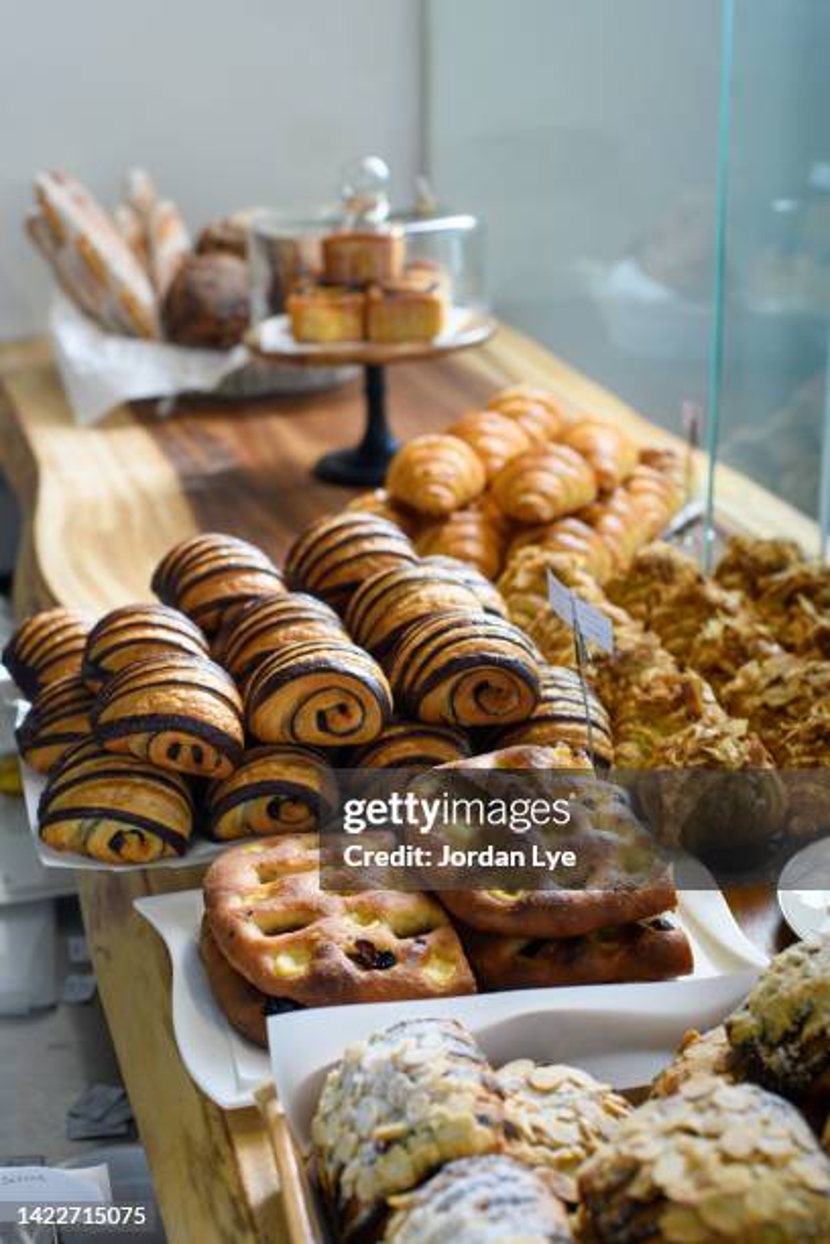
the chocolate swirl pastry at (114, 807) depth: 143 centimeters
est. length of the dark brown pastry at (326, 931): 15 centimeters
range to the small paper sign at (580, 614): 143 centimeters
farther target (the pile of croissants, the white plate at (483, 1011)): the pile of croissants
